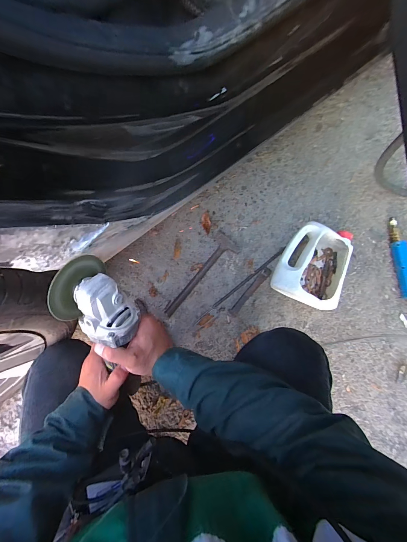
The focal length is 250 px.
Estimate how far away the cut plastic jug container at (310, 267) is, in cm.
73.1
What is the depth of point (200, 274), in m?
0.74
